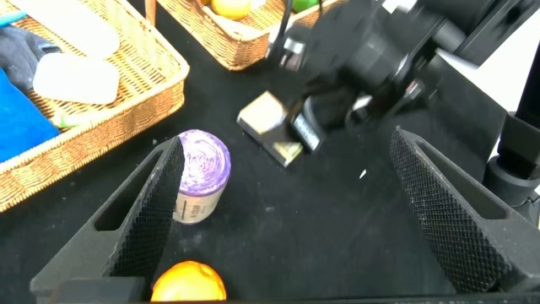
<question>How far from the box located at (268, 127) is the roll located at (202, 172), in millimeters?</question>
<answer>Around 167 millimeters, point to point.</answer>
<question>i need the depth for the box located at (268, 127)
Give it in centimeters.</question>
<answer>Approximately 38.4 centimeters.</answer>
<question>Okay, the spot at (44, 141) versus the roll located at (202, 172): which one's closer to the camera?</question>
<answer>The roll located at (202, 172) is closer to the camera.</answer>
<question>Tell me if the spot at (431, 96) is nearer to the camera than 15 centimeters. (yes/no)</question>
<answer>no</answer>
